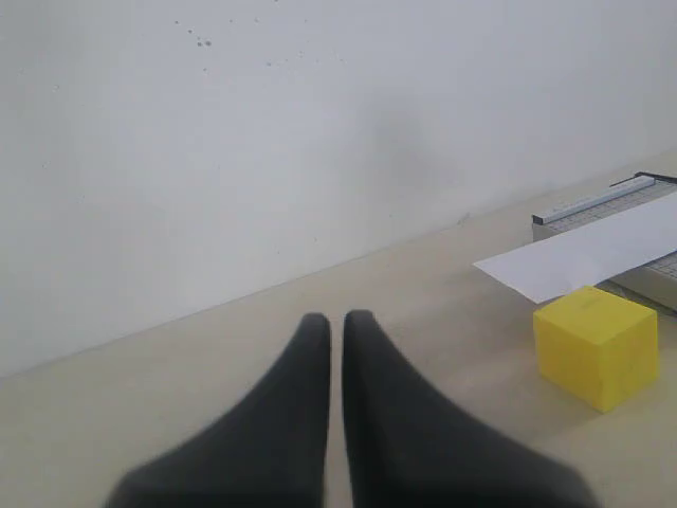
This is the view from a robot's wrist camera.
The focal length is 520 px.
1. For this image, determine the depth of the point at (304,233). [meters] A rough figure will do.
It's roughly 0.70 m from the lens.
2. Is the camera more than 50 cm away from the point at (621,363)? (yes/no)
no
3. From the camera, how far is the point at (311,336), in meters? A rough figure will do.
About 0.10 m from the camera.
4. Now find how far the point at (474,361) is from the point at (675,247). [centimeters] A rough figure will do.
Roughly 20 cm in a straight line.
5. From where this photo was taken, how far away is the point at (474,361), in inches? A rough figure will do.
Depth: 18 in.
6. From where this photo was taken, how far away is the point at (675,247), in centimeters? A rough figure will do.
Its depth is about 46 cm.
